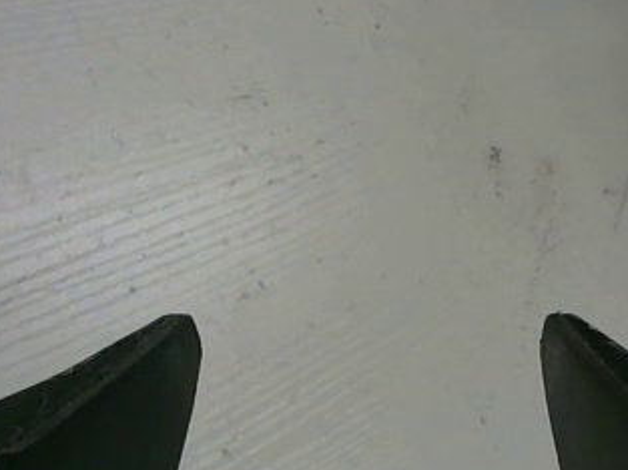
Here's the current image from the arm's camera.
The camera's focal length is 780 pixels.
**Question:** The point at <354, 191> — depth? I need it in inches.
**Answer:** roughly 12.0 in

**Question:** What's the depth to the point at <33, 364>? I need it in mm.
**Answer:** roughly 237 mm

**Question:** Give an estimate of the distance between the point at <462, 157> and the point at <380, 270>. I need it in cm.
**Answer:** roughly 7.0 cm

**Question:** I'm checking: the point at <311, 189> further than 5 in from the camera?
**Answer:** yes

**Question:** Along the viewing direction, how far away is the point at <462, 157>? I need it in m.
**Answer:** roughly 0.335 m

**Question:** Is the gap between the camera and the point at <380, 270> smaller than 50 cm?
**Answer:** yes

